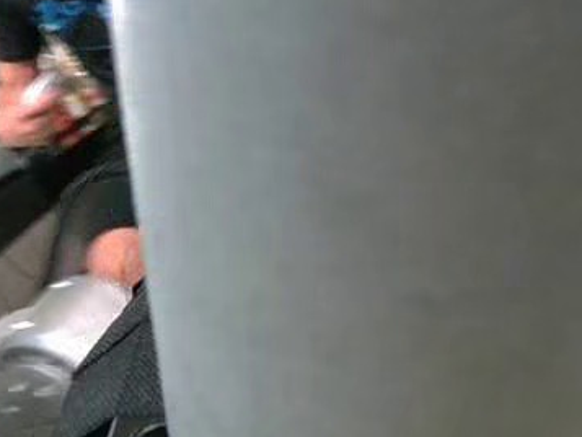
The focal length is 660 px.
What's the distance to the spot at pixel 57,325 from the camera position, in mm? 268
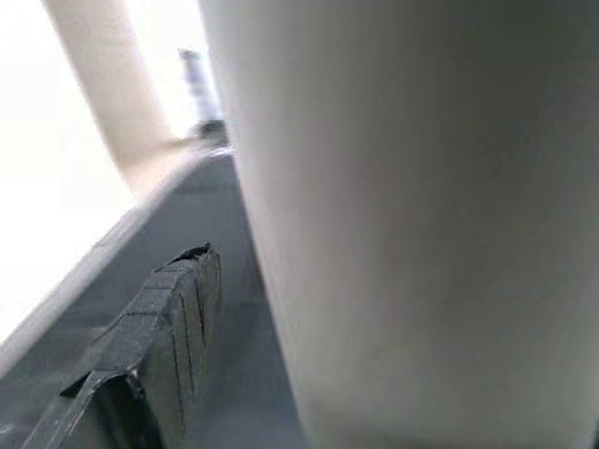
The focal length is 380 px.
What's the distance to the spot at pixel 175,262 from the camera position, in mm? 89
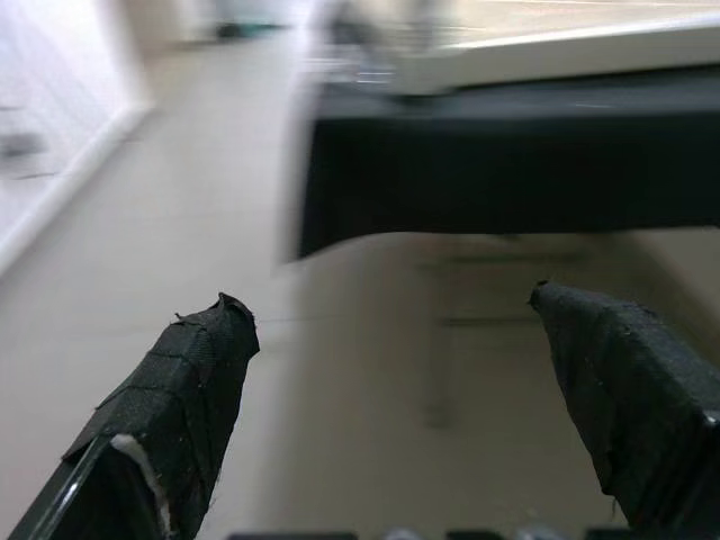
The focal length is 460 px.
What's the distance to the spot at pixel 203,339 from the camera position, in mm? 80
